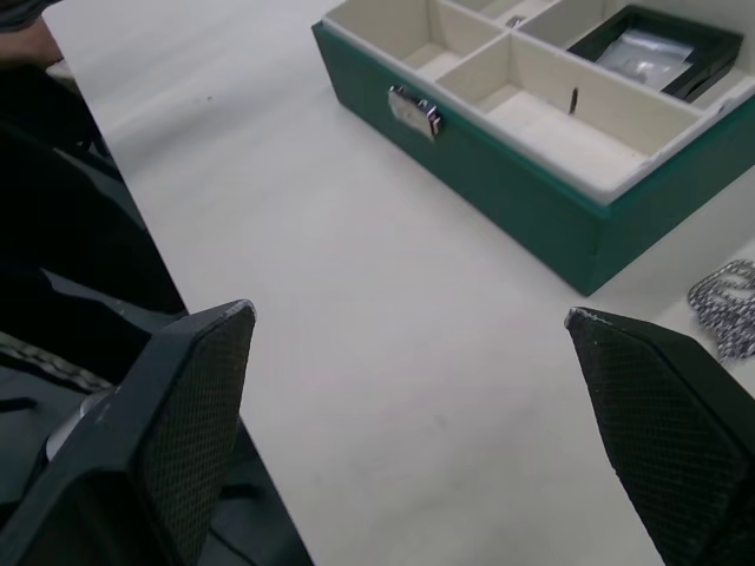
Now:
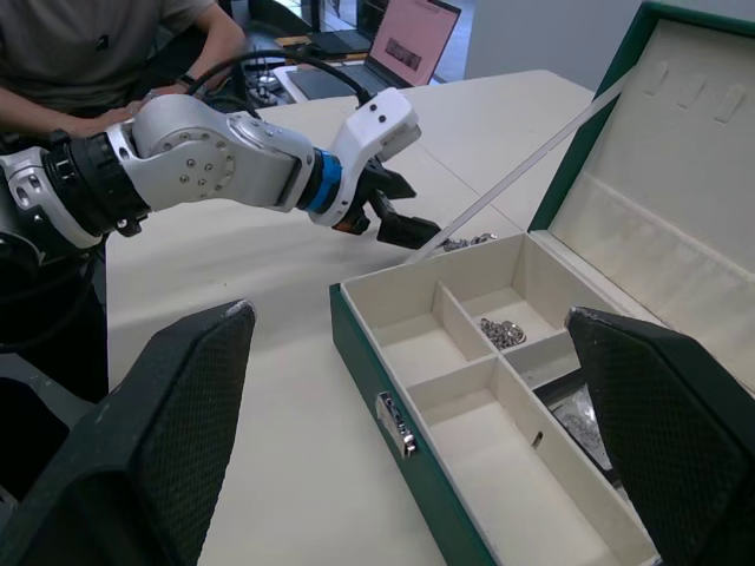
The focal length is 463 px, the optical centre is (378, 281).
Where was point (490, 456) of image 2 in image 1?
[527, 137]
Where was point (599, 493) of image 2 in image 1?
[650, 112]
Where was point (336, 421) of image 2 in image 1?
[362, 161]
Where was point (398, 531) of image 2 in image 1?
[449, 224]
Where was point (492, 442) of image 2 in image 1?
[526, 125]
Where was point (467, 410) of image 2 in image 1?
[493, 108]
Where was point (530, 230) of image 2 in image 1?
out of view
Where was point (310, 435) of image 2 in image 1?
[340, 180]
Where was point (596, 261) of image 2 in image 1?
out of view
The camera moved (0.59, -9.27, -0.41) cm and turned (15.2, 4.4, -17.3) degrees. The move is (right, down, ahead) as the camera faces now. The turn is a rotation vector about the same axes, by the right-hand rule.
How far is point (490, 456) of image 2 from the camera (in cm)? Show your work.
Same point in image 1: (527, 137)
Lens distortion: small
Without the rotation = (527, 137) rotated by (-15.2, -4.4, 17.3) degrees = (501, 306)
Shift in y = 306 - 456 = -150 px
Pixels from centre = 306 - 281 = 25 px
Depth = (focal length * move down - pixels from centre * move ahead) / shift = (463 * (-9.27) - 25 * (-0.41)) / (-150) = (-4292.01 - (-10.25)) / (-150) = -4281.76 / (-150) = 28.5 cm
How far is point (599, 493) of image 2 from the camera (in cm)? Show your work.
Same point in image 1: (650, 112)
Lens distortion: small
Without the rotation = (650, 112) rotated by (-15.2, -4.4, 17.3) degrees = (613, 319)
Shift in y = 319 - 493 = -174 px
Pixels from centre = 319 - 281 = 38 px
Depth = (focal length * move down - pixels from centre * move ahead) / shift = (463 * (-9.27) - 38 * (-0.41)) / (-174) = (-4292.01 - (-15.58)) / (-174) = -4276.43 / (-174) = 24.6 cm
